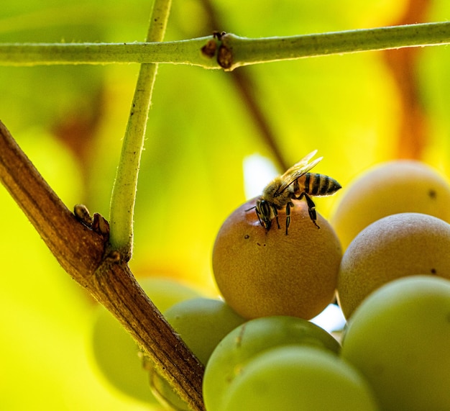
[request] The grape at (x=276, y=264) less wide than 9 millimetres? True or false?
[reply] false
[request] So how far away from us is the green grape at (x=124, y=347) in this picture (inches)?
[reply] 5.6 inches
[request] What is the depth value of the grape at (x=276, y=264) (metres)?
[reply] 0.129 metres
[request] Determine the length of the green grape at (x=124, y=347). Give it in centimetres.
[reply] 1.9 centimetres
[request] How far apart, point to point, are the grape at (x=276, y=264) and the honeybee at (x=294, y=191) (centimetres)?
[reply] 2.3 centimetres
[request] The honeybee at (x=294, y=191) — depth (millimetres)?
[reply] 148 millimetres
